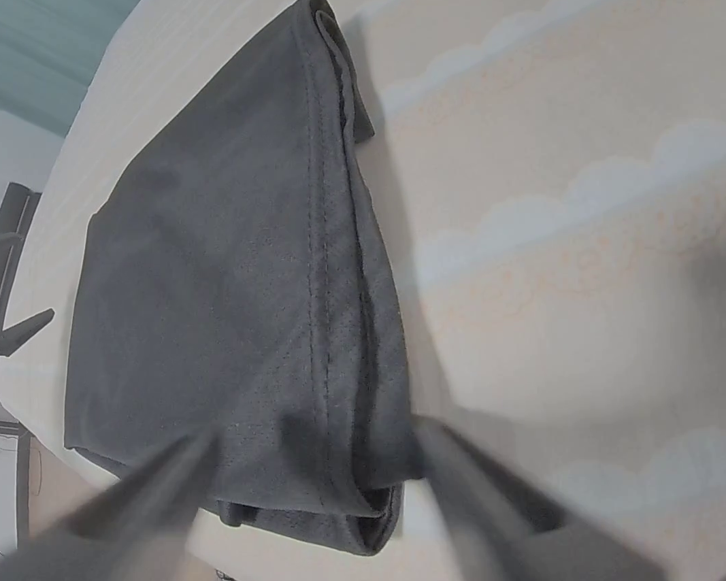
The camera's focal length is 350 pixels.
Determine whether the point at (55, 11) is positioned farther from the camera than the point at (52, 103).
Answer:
No
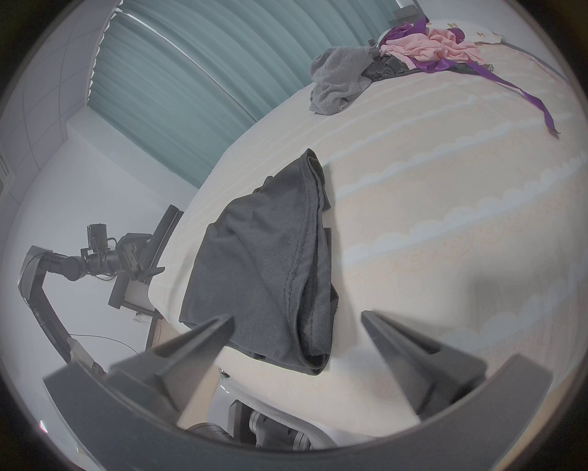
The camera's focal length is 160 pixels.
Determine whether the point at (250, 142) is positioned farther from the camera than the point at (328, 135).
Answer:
Yes
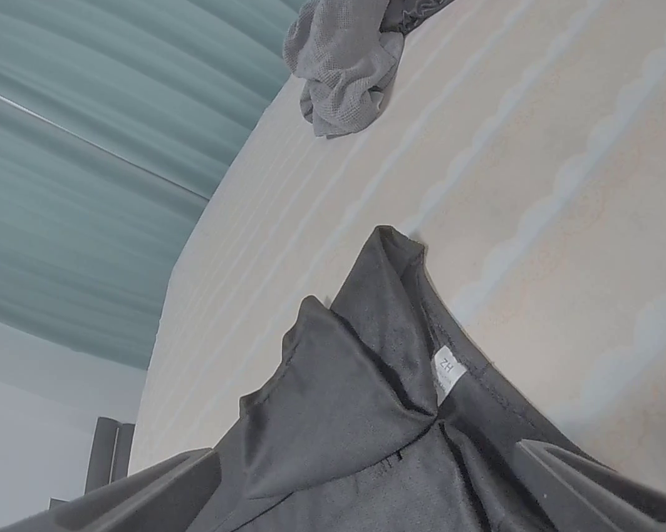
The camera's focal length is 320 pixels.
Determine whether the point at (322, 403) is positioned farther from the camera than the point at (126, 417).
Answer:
No
